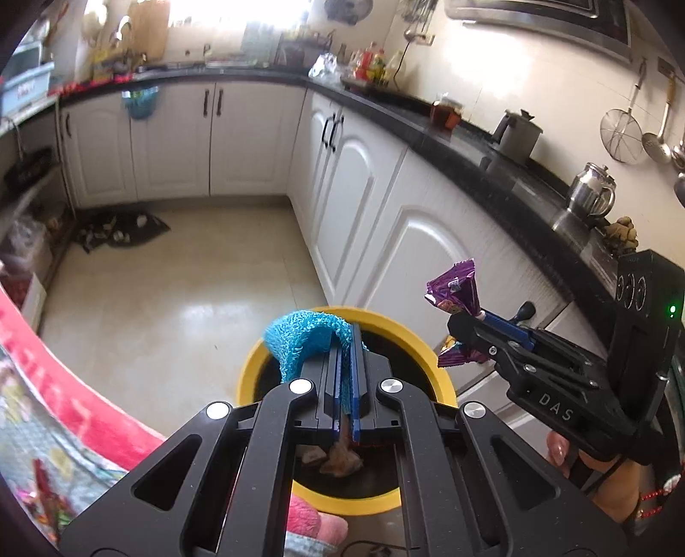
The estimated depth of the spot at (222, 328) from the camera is 829 mm.
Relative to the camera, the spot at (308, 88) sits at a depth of 962 mm.
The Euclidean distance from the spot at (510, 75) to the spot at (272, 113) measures 1025 mm.
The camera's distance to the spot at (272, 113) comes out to 1012 mm.
